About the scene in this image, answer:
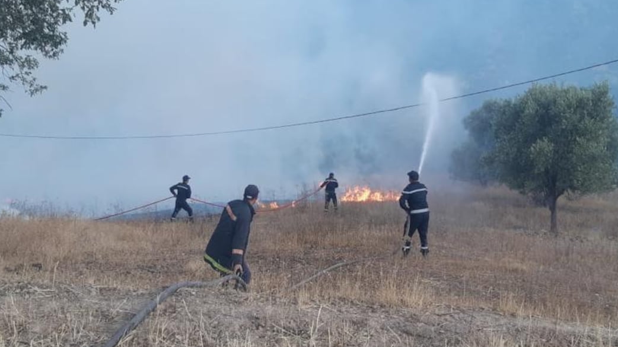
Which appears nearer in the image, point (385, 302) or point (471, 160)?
point (385, 302)

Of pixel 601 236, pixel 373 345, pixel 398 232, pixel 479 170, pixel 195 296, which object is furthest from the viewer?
pixel 479 170

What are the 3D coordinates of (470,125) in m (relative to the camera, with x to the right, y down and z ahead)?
(12.55, -3.73, 44.75)

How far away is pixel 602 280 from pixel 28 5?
1161cm

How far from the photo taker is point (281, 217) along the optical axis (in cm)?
2090

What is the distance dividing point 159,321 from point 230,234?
2034 mm

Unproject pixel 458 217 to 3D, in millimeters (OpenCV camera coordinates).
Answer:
(6103, 1812, 23476)

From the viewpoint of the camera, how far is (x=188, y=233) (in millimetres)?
16006

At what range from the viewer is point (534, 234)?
1893 cm

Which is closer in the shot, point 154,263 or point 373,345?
point 373,345

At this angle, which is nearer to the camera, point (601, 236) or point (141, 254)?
point (141, 254)

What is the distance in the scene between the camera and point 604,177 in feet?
66.4

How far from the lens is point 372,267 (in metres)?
11.2

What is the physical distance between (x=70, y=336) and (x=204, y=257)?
2499 mm

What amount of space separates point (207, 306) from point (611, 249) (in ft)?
42.6

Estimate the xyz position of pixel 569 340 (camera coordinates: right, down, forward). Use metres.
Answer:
(2.54, 1.64, 5.59)

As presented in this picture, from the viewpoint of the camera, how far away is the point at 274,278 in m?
8.97

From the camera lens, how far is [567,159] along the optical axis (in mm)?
20040

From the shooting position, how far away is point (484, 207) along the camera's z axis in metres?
26.6

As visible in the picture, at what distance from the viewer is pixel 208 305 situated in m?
6.01

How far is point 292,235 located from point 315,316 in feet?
30.9

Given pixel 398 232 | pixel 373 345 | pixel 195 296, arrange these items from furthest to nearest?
1. pixel 398 232
2. pixel 195 296
3. pixel 373 345

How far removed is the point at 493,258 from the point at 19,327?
34.0ft
